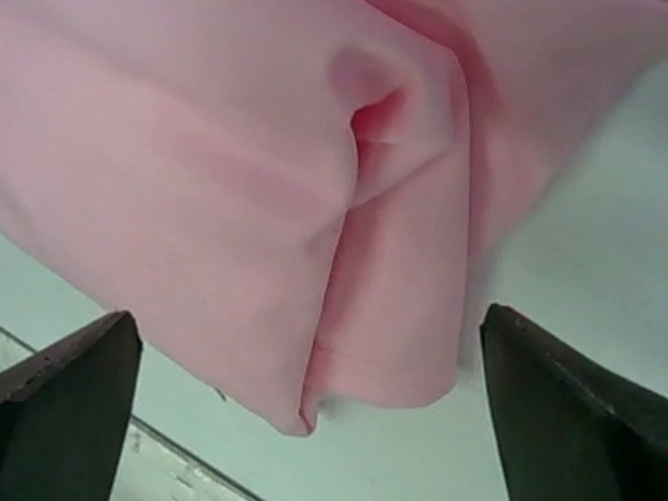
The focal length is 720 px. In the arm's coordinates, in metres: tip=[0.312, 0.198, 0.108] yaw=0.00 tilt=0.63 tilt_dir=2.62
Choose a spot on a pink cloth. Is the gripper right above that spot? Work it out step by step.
Pink cloth: pixel (256, 55)
Where the gripper would land: (439, 194)
Gap right in the image ≈ -0.044 m
Gap up in the image ≈ 0.037 m
Image right, in the arm's axes = (cos(yaw), sin(yaw)) = (cos(0.00), sin(0.00)) = (1.000, 0.000)
Image up, in the arm's axes = (-sin(yaw), cos(yaw)) = (0.000, 1.000)
Move = gap right × image right + gap up × image up = -0.044 × (1.000, 0.000) + 0.037 × (0.000, 1.000) = (-0.044, 0.037) m
New position = tip + move = (0.312, 0.198) + (-0.044, 0.037) = (0.268, 0.235) m
Length of the move = √((-0.044)² + 0.037²) = 0.057 m
Lined up (within 0.02 m)? 0.057 ≥ 0.02, so no
